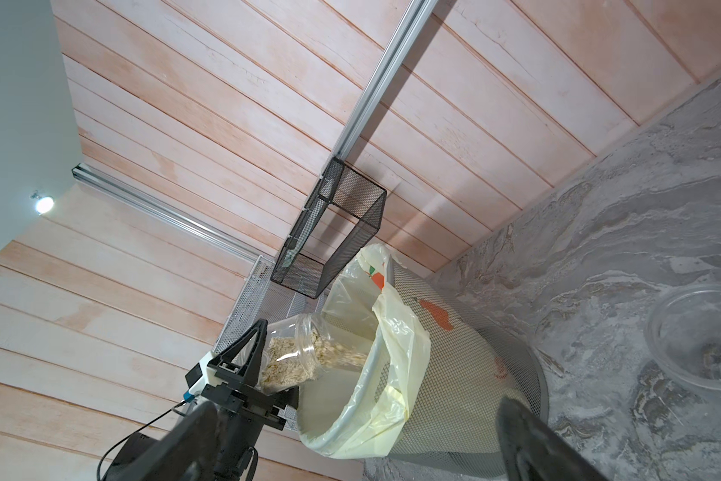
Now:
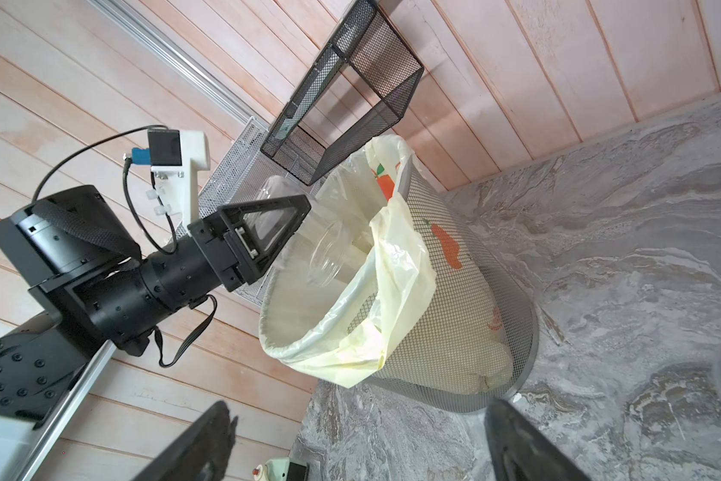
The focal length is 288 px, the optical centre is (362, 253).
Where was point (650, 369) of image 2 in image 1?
[634, 372]
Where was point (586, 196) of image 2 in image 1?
[539, 248]
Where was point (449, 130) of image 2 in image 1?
[419, 226]
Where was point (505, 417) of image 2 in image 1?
on the gripper
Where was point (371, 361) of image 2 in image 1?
[399, 421]
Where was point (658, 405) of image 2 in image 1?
[652, 402]
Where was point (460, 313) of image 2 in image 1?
[464, 366]
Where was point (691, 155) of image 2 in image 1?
[594, 202]
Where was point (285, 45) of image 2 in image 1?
[280, 199]
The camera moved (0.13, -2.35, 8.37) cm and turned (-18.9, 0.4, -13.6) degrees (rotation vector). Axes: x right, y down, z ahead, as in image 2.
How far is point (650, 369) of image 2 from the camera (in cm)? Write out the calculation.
Match in image 1: (634, 372)
Lens distortion: small, but non-square pixels can throw off triangulation
Depth ≈ 28.0 cm
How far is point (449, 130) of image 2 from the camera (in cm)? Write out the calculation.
Match in image 1: (419, 226)
Lens distortion: small, but non-square pixels can throw off triangulation
Depth ≈ 57.7 cm
